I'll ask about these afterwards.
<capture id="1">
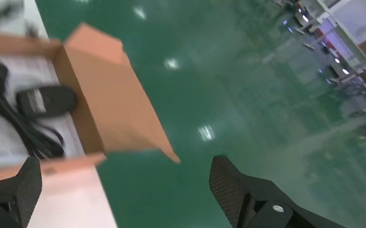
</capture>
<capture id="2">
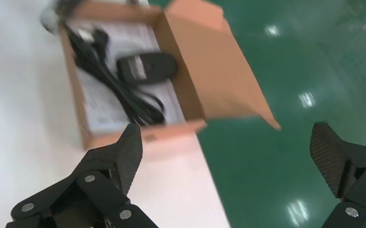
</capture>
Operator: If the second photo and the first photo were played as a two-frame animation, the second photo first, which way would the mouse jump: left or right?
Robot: Left
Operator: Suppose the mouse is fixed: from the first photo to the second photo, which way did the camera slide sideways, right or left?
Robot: Left
